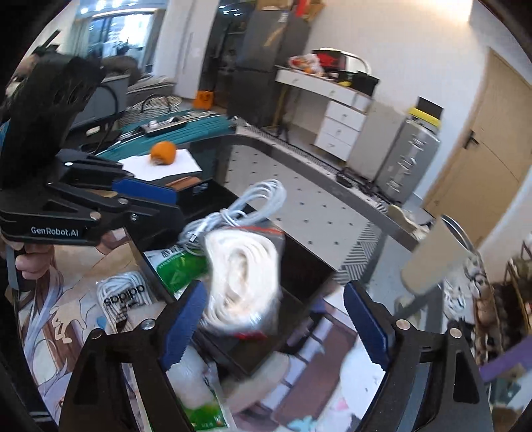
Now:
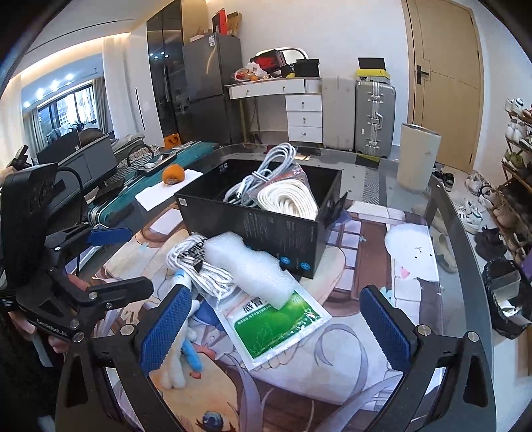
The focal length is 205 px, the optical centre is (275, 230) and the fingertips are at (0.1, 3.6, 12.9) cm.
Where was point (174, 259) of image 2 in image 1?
[102, 297]
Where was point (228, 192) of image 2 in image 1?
[187, 226]
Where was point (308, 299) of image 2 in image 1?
[222, 406]
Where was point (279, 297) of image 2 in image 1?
[192, 394]
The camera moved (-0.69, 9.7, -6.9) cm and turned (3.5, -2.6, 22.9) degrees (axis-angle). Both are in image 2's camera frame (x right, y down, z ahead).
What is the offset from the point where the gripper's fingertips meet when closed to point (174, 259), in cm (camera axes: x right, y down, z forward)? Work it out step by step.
Same point in image 1: (102, 297)
Lens distortion: too large to triangulate
Depth by eye: about 20.2 cm
Right of the camera: about -11.1 cm
Down from the camera: about 3.1 cm
Offset = (right, down, depth) - fingertips = (-11.1, 3.1, 20.2) - (0.1, 3.6, 12.9) = (-11.2, -0.5, 7.3) cm
Between the fingers? no
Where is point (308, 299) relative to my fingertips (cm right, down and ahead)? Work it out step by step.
Same point in image 1: (222, 406)
Lens distortion: too large to triangulate
Depth by eye: about 18.1 cm
Right of the camera: about 3.0 cm
Down from the camera: about 6.5 cm
Offset = (right, down, depth) - fingertips = (3.0, 6.5, 18.1) - (0.1, 3.6, 12.9) = (2.9, 2.9, 5.2) cm
Between the fingers? no
